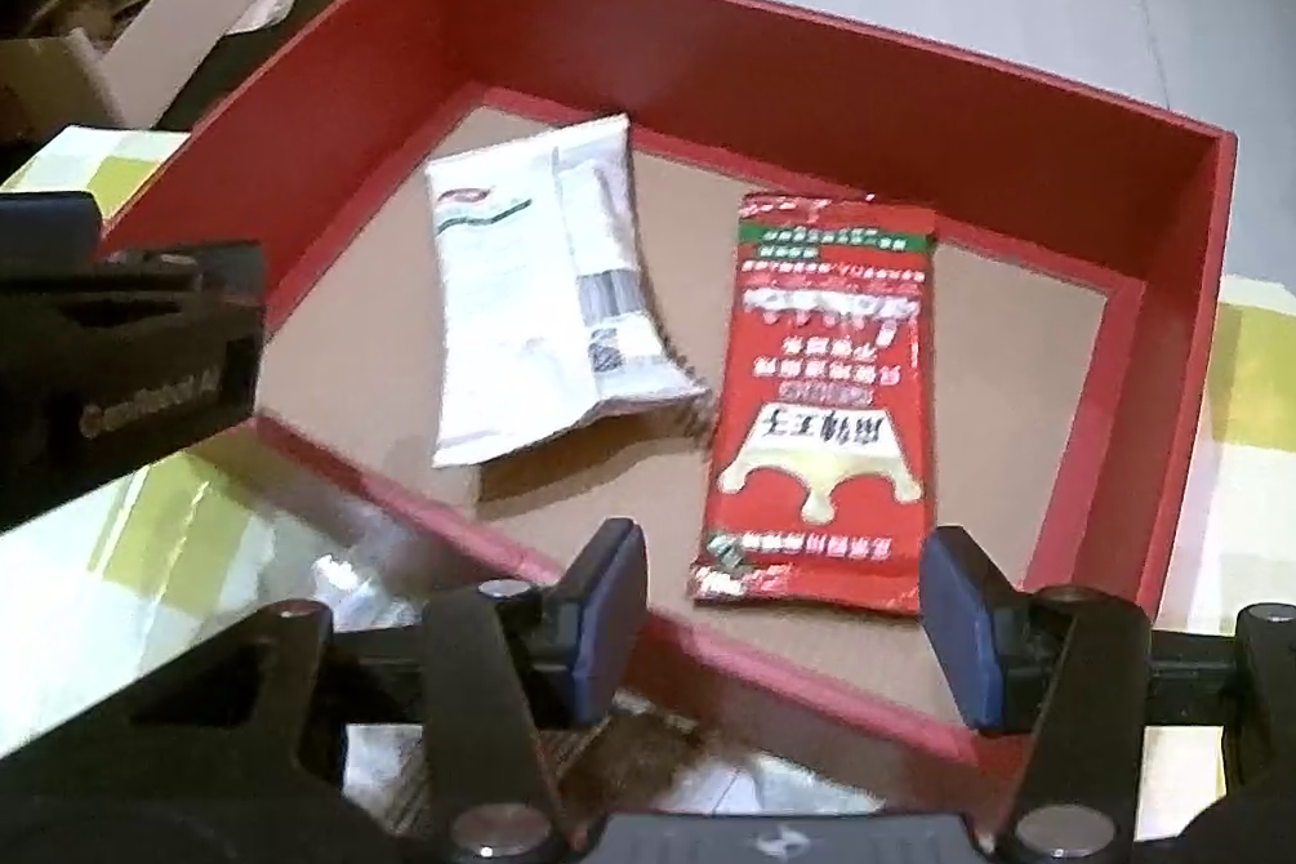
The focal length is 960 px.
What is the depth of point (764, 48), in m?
0.289
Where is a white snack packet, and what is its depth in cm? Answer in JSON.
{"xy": [547, 288], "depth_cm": 26.3}
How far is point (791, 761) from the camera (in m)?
0.206
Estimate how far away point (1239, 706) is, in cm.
7.8
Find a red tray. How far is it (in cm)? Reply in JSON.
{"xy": [1187, 355], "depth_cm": 20.0}
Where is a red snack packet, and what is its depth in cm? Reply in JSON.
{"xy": [831, 406], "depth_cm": 25.8}
